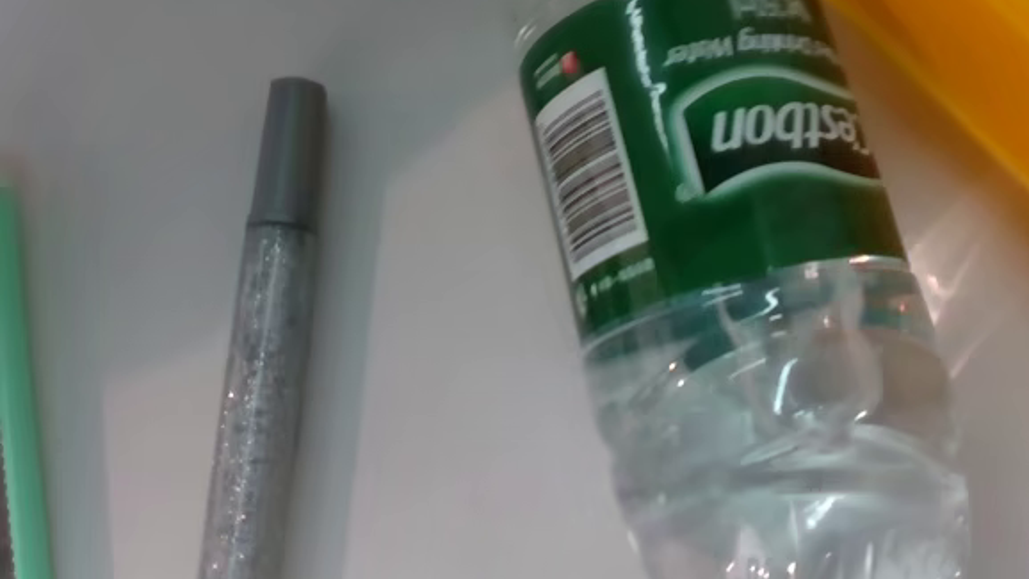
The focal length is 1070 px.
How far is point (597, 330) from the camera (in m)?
0.180
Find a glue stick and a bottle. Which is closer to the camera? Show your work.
Glue stick: pixel (259, 376), depth: about 20.9 cm
Bottle: pixel (748, 250), depth: about 16.8 cm
Depths: 16.8 < 20.9
Closer: bottle
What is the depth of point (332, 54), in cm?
24.2
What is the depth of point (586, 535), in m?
0.210
